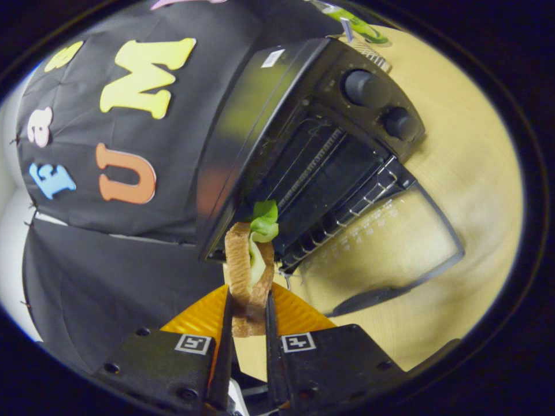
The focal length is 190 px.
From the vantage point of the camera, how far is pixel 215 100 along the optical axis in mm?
470

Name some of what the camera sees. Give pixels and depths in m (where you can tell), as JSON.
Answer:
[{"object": "light wooden table", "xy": [469, 173]}, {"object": "wire rack", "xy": [357, 203]}, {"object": "sandwich", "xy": [249, 272], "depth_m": 0.117}, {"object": "orange ribbed plate", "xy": [299, 315], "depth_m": 0.090}, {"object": "black toaster oven", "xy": [290, 133]}]

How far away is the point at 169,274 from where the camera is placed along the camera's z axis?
815mm

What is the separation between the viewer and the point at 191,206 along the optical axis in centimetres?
74.1

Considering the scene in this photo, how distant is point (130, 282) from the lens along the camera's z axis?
676mm

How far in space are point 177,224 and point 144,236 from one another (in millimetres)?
242

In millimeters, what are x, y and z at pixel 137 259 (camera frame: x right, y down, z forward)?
(-736, 324, 754)

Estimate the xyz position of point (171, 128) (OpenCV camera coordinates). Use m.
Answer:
(-0.344, -0.313, 0.497)

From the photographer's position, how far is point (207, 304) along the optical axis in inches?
3.78

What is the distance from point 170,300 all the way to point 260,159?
101.7 centimetres

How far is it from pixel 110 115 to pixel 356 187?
78.2 centimetres

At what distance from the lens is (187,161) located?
597 mm

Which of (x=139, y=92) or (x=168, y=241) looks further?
(x=168, y=241)

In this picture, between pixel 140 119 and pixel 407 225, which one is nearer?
pixel 407 225

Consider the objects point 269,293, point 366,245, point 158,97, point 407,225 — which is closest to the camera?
point 269,293

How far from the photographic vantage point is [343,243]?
27.2cm

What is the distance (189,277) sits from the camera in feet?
2.834

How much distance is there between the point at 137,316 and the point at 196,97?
47.16 inches
